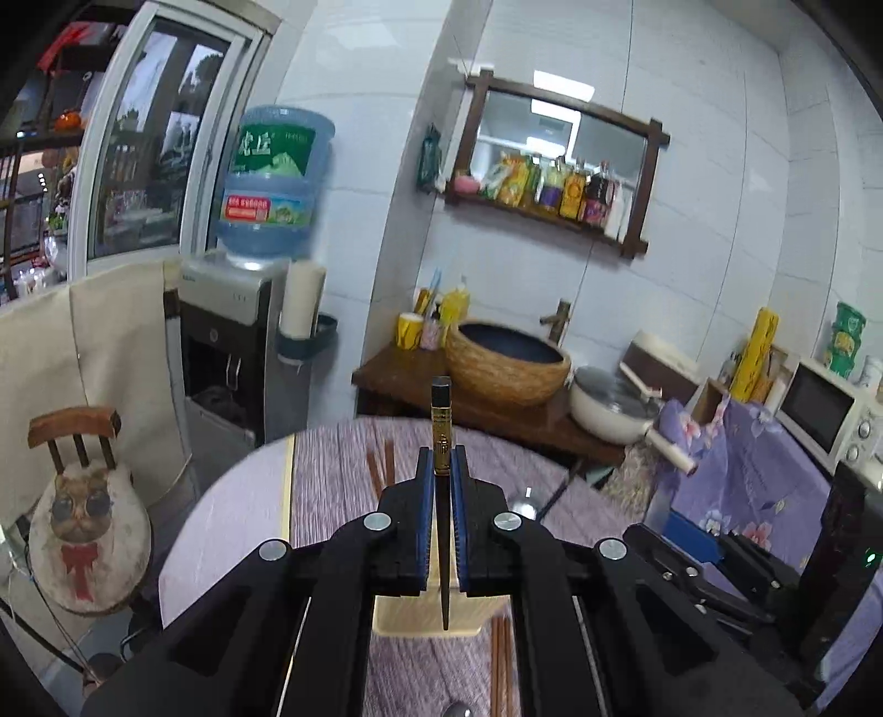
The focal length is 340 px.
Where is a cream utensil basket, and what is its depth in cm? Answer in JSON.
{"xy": [414, 613], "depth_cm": 27.3}
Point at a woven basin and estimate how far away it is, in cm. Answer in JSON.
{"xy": [505, 359], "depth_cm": 84.0}
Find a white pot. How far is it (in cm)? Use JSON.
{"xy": [613, 408], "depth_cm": 78.2}
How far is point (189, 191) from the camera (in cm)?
63.4
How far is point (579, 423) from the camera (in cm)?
88.7
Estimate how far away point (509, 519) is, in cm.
8.0
